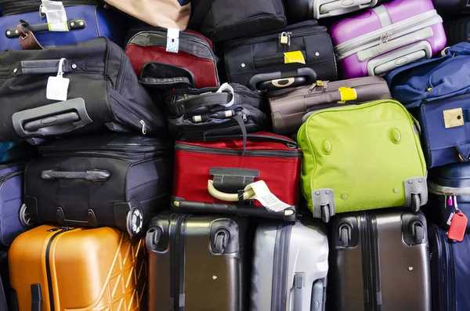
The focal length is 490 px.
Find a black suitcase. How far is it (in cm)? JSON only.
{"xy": [98, 182], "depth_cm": 140.0}
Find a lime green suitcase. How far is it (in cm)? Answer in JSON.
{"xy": [361, 159], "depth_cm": 137.3}
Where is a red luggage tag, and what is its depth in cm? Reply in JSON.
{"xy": [457, 223], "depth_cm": 141.7}
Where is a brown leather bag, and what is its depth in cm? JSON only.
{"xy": [323, 99], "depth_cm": 154.0}
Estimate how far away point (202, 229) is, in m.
1.39
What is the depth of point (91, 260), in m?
1.34
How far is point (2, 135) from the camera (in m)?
1.35
